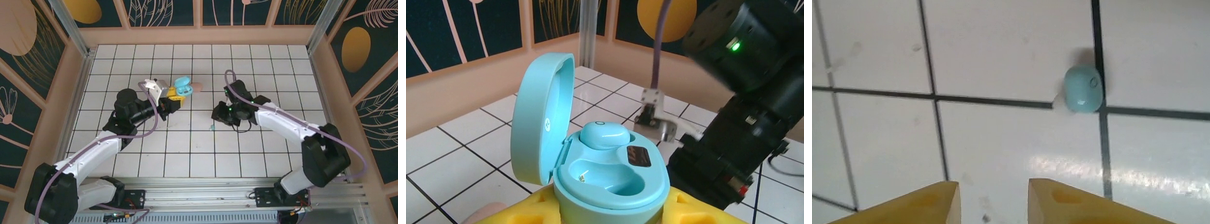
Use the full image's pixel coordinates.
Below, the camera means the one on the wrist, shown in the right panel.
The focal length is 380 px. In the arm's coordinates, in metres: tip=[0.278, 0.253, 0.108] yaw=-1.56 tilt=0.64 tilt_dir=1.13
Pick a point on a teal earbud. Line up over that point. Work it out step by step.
Teal earbud: pixel (1083, 88)
Spot straight below the gripper: (1111, 99)
Gap right in the picture ~ -0.009 m
Gap up in the picture ~ 0.006 m
Picture right, in the arm's axes = (cos(yaw), sin(yaw)) = (cos(-1.56), sin(-1.56)) = (0.011, -1.000)
Picture up, in the arm's axes = (-sin(yaw), cos(yaw)) = (1.000, 0.011)
Move = gap right * picture right + gap up * picture up = -0.009 * (0.011, -1.000) + 0.006 * (1.000, 0.011) = (0.006, 0.009) m
New position = tip + move = (0.278, 0.253) + (0.006, 0.009) = (0.284, 0.262) m
Distance to move = sqrt(0.006**2 + 0.009**2) = 0.011 m
Lined up before moving (within 0.02 m)? 0.011 < 0.02, so yes
